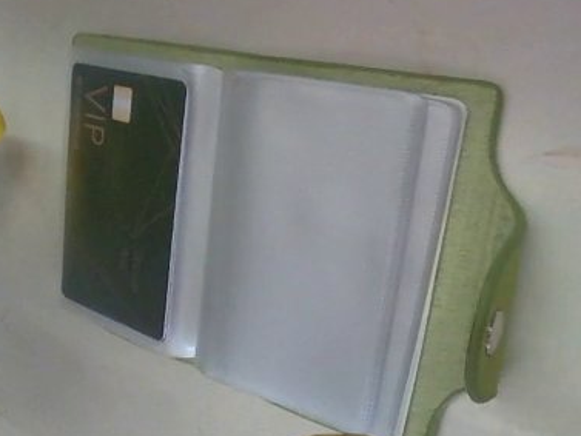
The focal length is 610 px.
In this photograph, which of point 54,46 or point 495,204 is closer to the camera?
point 495,204

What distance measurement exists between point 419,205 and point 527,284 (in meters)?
0.034

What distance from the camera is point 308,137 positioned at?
17.5 cm

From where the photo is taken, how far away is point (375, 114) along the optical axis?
164 millimetres

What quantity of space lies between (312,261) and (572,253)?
72 mm

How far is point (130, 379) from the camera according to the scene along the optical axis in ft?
0.775

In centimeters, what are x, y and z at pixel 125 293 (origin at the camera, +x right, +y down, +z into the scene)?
(-5.7, 2.6, 21.3)

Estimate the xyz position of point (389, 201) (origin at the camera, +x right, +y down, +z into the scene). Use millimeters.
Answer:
(27, -5, 164)

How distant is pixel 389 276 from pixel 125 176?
0.096 meters

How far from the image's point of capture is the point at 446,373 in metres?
0.162

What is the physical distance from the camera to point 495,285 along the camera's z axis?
15.3 cm

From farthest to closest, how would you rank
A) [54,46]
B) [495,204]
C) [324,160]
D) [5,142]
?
1. [5,142]
2. [54,46]
3. [324,160]
4. [495,204]

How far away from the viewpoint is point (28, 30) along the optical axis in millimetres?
244

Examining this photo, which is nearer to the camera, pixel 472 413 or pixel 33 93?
pixel 472 413

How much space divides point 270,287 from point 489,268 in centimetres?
6.6

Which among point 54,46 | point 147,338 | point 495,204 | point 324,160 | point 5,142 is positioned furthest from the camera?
point 5,142

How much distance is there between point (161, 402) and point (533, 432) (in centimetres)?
13.7

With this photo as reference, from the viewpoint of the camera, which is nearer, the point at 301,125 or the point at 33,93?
the point at 301,125

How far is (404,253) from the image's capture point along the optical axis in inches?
6.44

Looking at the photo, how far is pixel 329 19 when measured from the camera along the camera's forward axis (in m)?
0.172

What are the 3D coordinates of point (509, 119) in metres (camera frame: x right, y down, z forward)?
(0.054, -0.024, 0.148)

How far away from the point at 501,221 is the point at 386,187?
32mm

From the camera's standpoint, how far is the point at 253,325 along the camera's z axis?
19.0cm
